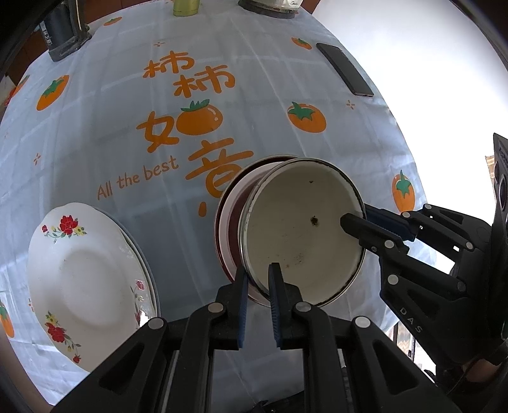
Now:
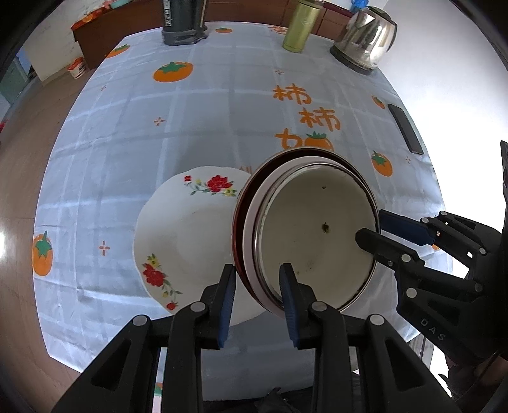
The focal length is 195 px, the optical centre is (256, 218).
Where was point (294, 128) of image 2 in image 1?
[163, 107]
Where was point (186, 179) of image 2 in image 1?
[43, 229]
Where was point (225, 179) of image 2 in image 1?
[71, 217]
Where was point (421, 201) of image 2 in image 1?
[376, 158]
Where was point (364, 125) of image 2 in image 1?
[276, 74]
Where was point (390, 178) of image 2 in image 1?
[323, 135]
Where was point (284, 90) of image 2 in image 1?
[158, 63]
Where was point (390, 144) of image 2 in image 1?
[320, 89]
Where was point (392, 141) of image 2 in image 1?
[324, 86]
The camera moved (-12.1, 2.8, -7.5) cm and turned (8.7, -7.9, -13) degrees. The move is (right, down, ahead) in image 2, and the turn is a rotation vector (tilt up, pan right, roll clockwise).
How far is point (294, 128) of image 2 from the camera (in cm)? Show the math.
Match in image 1: (163, 107)
Lens distortion: too large to triangulate
Depth by eye ≈ 30.6 cm
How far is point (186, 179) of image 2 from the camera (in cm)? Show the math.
Match in image 1: (43, 229)
Lens distortion: too large to triangulate
Depth by eye ≈ 21.4 cm
